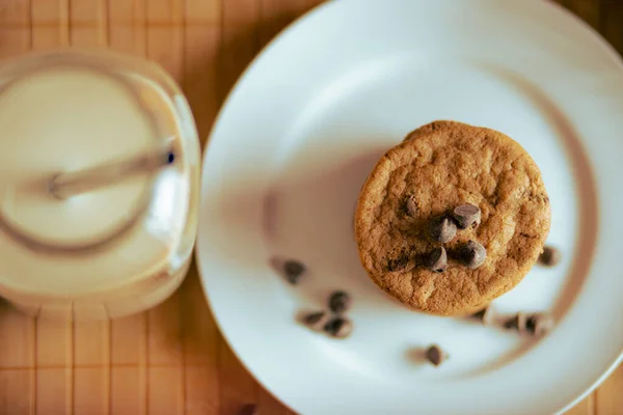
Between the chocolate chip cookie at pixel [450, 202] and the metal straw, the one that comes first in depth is the metal straw.
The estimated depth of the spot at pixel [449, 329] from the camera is 0.371 m.
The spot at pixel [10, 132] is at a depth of 0.295 m.
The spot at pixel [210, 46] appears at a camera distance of 0.384 m.
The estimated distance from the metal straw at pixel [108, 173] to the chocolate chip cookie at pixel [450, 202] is 0.124 m.
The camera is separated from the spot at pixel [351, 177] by 0.374 m.
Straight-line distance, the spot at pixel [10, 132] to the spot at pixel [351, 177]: 0.140 m.
